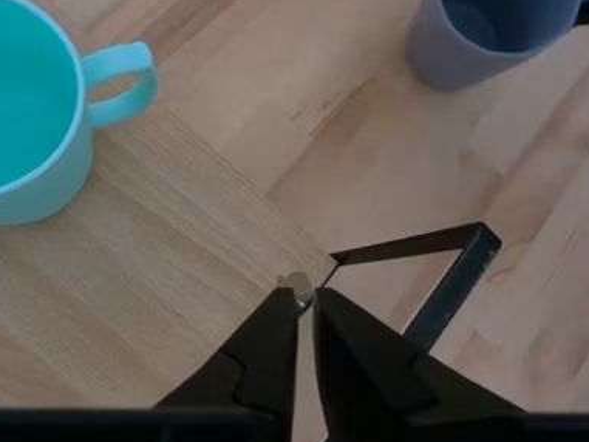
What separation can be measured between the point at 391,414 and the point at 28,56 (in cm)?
23.9

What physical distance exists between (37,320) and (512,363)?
0.343 m

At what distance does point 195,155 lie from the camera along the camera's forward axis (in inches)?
11.78

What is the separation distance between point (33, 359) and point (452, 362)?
11.39 inches

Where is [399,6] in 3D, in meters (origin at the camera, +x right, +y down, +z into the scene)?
(0.084, -0.173, 0.413)

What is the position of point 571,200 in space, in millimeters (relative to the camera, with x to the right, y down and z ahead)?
(233, -17, 438)

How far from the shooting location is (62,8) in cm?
32.7

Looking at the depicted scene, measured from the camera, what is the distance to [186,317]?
28.3cm

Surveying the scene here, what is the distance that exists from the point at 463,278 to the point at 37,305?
21.4 cm

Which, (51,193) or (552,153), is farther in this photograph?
(552,153)

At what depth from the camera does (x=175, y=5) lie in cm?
35.3

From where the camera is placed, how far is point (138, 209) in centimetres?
28.4

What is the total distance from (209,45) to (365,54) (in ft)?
0.403

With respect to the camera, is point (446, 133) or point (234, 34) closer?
point (234, 34)

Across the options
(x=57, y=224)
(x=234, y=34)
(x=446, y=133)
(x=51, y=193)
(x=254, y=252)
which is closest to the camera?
(x=51, y=193)

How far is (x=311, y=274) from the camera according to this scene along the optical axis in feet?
1.022

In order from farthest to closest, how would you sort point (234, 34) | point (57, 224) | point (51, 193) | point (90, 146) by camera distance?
point (234, 34), point (57, 224), point (90, 146), point (51, 193)

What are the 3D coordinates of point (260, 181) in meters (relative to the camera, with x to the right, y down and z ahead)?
(-0.025, -0.028, 0.355)

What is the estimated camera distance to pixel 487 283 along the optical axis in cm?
40.2

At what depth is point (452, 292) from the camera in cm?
17.5

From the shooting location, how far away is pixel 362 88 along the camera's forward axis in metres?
0.391

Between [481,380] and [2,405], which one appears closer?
[2,405]

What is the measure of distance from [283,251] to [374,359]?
23.6 centimetres
